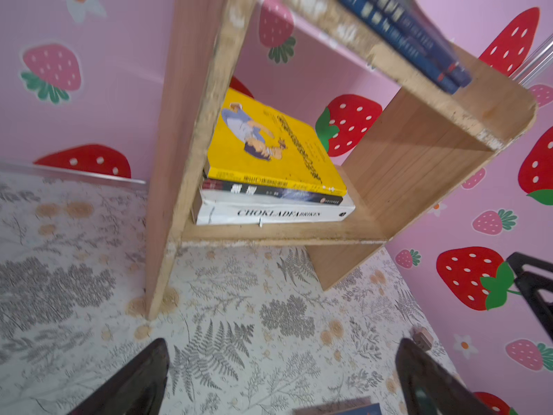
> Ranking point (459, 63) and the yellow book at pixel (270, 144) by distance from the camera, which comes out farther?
The yellow book at pixel (270, 144).
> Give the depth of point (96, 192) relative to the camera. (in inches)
18.3 in.
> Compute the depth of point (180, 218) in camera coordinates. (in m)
0.217 m.
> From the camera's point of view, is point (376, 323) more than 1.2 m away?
Nope.
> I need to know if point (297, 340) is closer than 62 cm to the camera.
Yep.
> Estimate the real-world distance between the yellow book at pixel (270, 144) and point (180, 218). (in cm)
15.2 cm.
